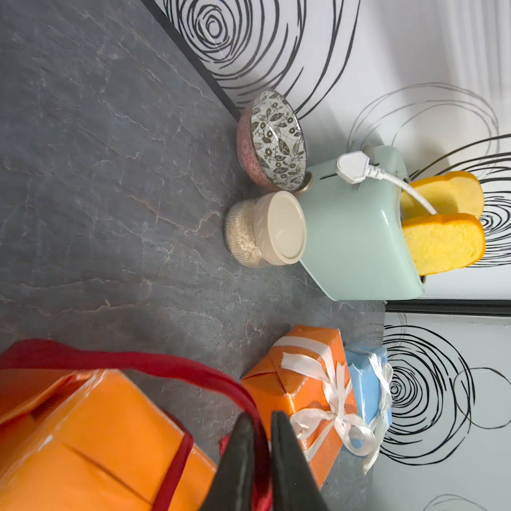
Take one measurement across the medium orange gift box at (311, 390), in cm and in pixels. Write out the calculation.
Actual size ≈ 18.4 cm
Edge pixels: (278, 341), (356, 454)
Apparent size = √((356 − 278)² + (454 − 341)²) = 137 px
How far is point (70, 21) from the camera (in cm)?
23.6
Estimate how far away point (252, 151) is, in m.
0.320
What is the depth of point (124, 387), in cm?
14.3
